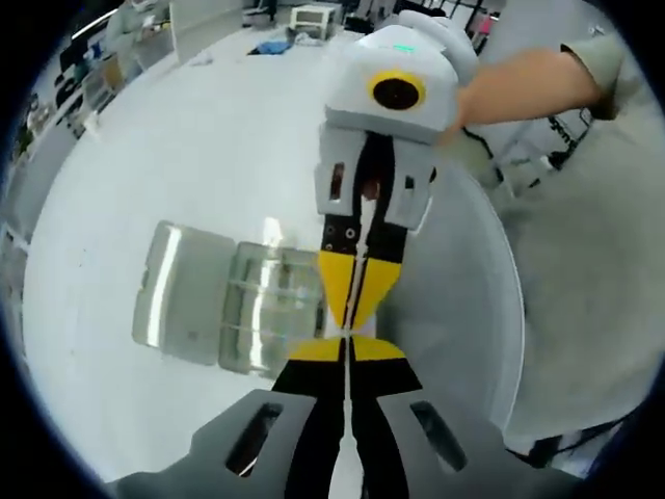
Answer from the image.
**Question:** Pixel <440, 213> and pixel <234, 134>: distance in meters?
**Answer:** 0.427

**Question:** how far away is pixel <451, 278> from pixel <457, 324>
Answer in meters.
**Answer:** 0.065

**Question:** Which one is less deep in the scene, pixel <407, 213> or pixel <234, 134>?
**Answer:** pixel <407, 213>

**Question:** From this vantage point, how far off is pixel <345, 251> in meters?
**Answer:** 0.130

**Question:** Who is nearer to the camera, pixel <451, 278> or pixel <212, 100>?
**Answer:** pixel <451, 278>

